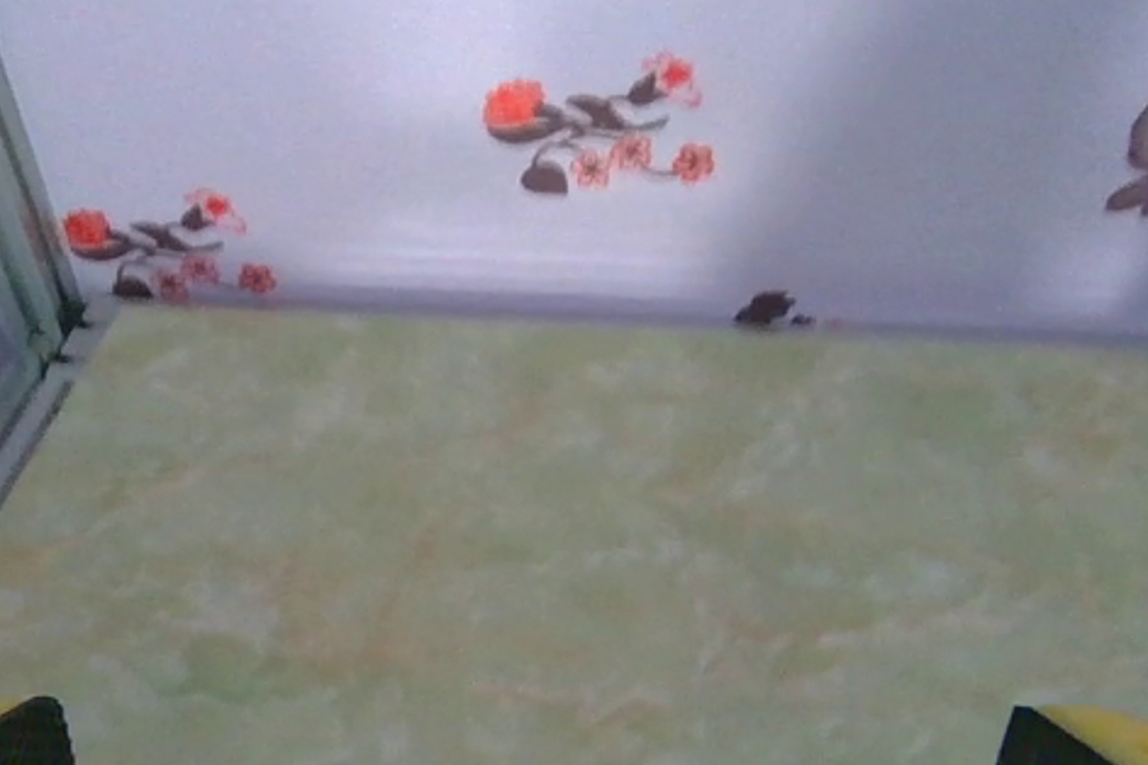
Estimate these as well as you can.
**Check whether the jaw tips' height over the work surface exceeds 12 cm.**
Yes.

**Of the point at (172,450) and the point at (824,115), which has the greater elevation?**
The point at (824,115).

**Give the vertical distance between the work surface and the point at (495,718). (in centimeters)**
0.0 cm.

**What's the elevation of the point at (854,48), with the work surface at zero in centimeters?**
13.9 cm.

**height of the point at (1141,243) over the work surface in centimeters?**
4.4 cm.

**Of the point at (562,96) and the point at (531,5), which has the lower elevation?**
The point at (562,96).

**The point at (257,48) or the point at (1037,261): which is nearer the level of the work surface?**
The point at (1037,261).

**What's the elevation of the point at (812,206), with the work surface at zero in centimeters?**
5.7 cm.

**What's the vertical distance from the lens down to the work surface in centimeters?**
31.0 cm.

